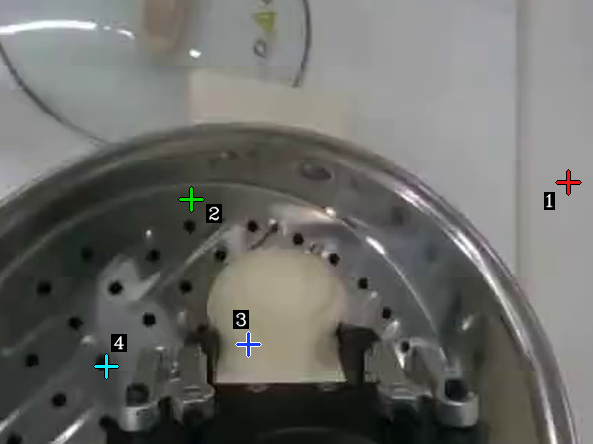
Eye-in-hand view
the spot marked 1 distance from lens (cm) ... 48.8
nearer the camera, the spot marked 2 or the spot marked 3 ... spot marked 3
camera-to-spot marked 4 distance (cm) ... 22.5
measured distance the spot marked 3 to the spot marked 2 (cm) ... 8.9
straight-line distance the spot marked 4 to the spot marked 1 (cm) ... 45.7
